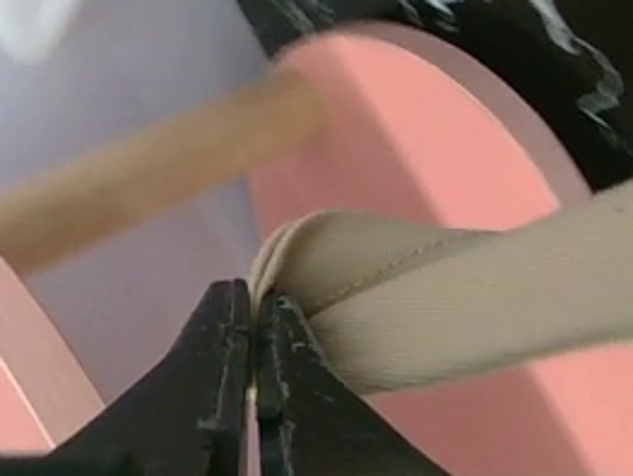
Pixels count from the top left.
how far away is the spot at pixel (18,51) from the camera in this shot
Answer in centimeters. 35.9 centimetres.
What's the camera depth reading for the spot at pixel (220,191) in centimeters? 44.3 centimetres.
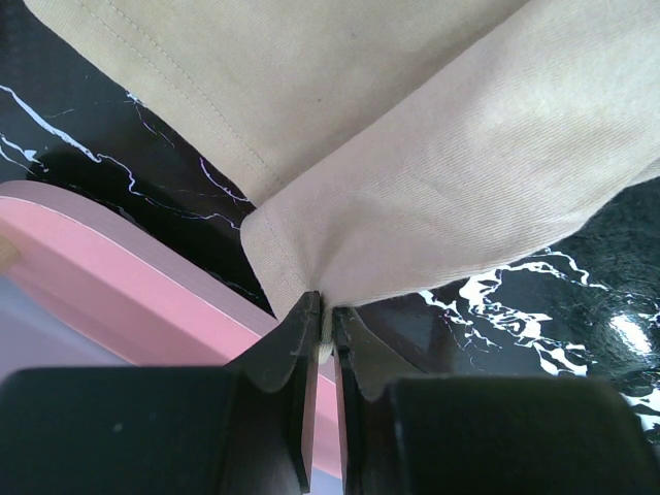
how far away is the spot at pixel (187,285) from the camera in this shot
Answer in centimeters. 21.7 centimetres.
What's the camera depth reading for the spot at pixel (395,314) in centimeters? 21.9 centimetres.
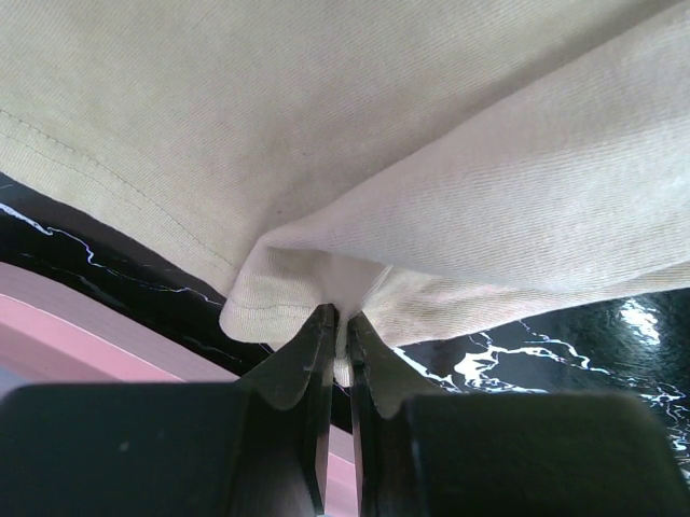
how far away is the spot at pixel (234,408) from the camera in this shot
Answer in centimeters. 4.0 centimetres.
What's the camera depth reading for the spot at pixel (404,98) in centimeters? 10.0 centimetres.
